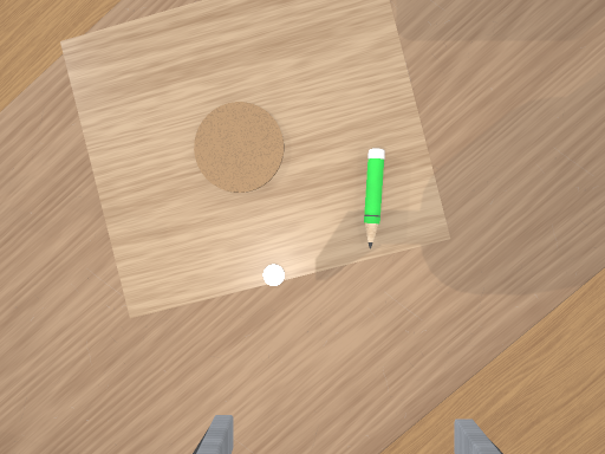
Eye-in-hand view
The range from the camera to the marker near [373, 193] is 13.5 in.
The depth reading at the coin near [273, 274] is 14.3 in.
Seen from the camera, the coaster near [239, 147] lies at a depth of 14.2 in.
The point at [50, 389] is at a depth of 14.9 in.
